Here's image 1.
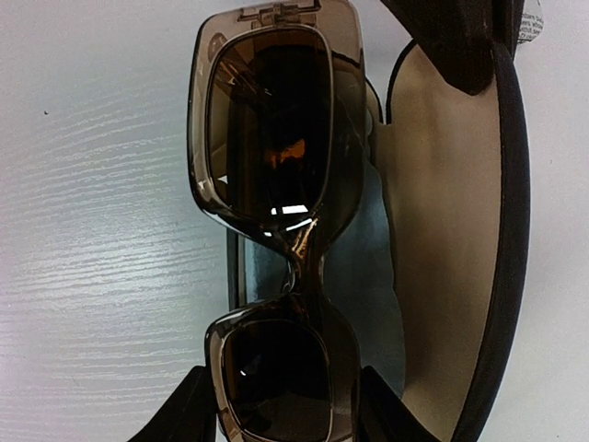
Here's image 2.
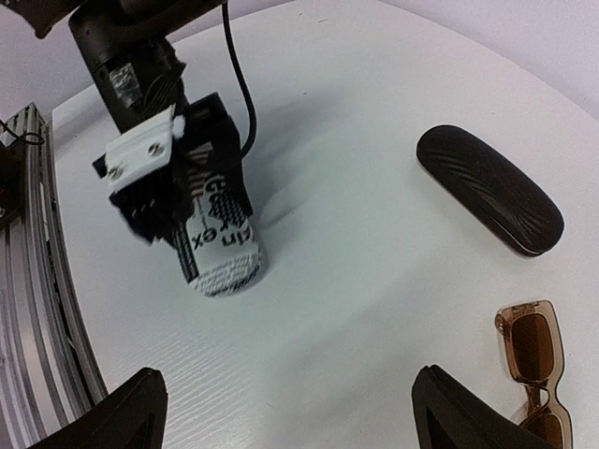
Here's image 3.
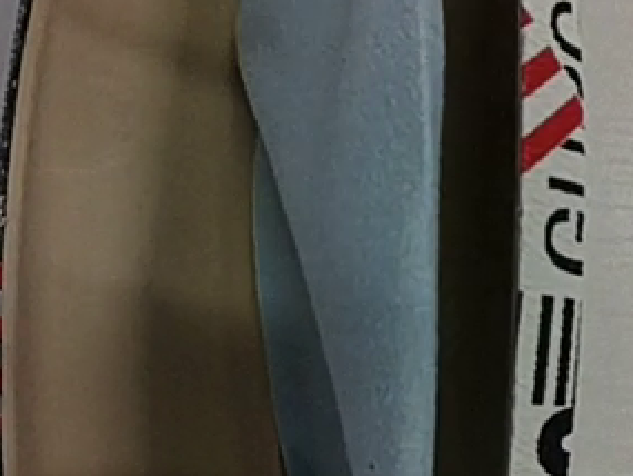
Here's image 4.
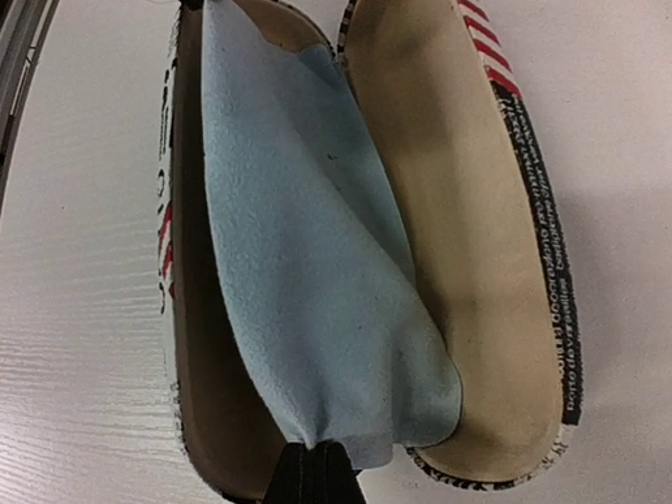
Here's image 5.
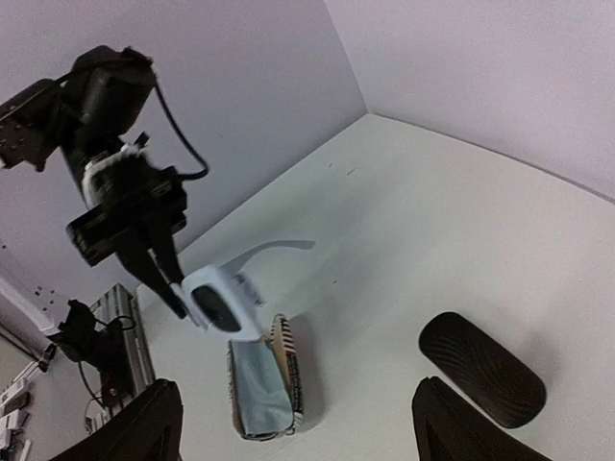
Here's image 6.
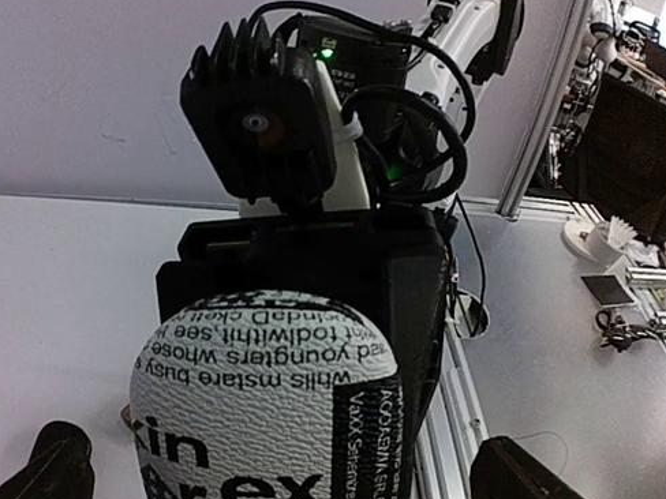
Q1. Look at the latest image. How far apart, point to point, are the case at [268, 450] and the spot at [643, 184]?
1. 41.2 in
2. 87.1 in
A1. 2

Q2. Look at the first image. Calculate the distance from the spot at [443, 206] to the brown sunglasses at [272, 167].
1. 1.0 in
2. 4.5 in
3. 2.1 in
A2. 3

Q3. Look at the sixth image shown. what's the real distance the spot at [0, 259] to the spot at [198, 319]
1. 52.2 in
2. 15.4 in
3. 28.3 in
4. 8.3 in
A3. 3

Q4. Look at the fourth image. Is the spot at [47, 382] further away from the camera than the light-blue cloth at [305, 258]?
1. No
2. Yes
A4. 2

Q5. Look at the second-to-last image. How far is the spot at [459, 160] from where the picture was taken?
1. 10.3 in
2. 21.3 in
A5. 2

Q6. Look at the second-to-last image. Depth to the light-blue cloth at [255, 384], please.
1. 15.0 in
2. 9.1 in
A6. 1

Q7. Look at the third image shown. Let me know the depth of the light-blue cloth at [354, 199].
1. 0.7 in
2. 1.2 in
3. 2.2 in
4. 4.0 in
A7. 4

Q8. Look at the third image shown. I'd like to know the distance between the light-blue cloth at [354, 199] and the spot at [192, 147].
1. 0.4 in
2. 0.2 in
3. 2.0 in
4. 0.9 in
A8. 3

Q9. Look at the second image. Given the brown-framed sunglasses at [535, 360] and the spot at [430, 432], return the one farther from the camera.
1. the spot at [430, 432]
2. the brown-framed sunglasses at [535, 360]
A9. 2

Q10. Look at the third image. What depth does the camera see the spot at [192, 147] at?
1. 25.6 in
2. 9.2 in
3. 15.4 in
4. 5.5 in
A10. 4

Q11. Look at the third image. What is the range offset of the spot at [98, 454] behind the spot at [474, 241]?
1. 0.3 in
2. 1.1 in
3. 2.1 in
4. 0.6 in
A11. 2

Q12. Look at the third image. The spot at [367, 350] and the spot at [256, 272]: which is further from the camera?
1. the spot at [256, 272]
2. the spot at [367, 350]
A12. 1

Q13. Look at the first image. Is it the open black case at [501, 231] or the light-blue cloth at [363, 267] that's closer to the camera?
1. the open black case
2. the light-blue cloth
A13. 1

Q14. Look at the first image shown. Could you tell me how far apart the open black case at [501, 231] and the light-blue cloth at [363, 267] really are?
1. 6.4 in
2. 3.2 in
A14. 2

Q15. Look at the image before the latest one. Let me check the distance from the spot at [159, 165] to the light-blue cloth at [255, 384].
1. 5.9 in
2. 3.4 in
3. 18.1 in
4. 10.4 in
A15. 3

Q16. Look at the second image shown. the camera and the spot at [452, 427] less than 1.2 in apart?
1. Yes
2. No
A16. 2

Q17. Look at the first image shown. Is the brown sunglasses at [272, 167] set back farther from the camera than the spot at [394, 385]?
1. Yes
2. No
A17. 2

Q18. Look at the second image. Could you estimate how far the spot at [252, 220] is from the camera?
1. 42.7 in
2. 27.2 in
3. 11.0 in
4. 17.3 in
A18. 3

